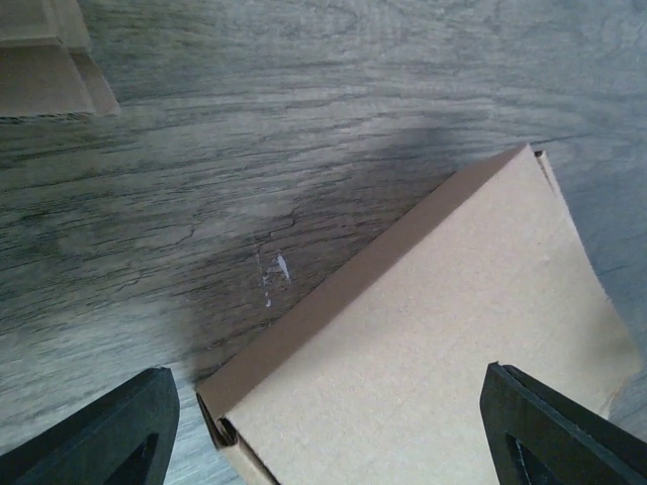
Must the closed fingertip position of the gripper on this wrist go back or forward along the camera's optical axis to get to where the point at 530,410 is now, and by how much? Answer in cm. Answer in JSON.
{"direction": "back", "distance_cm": 2.3}

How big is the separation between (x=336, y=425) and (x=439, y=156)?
0.157 meters

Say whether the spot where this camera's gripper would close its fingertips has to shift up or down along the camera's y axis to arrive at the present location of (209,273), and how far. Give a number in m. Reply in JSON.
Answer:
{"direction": "up", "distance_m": 0.023}

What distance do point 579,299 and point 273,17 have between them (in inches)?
7.77

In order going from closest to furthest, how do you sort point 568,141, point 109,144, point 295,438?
point 295,438 < point 109,144 < point 568,141

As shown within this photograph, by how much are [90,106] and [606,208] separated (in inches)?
13.39

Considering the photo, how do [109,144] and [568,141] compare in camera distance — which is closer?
[109,144]

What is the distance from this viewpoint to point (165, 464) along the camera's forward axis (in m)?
0.088

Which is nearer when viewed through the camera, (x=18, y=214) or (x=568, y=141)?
(x=18, y=214)

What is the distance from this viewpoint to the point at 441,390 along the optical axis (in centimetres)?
15.0

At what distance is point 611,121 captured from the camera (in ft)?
1.009

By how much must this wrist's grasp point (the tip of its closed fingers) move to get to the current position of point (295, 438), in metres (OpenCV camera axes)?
(-0.011, 0.026, 0.028)

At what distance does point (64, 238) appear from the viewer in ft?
0.462

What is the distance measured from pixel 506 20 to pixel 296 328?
24.4 cm

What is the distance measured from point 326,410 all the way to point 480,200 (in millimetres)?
104

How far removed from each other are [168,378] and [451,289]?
0.108 meters

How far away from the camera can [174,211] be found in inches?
6.24

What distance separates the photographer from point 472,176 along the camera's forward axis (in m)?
0.194

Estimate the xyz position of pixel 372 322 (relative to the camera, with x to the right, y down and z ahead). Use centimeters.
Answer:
(1.6, 2.7, 13.8)

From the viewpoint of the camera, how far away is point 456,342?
0.508 ft

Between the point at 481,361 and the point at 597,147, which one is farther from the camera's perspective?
the point at 597,147

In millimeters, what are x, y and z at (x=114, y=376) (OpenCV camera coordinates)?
(-80, 49, 147)

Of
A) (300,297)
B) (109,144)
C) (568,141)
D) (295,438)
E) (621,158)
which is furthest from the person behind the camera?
(621,158)

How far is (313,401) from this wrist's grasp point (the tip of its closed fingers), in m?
0.036

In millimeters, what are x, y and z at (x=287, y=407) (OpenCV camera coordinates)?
(-12, 50, 123)

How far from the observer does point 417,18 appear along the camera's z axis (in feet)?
0.722

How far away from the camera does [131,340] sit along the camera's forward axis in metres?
0.150
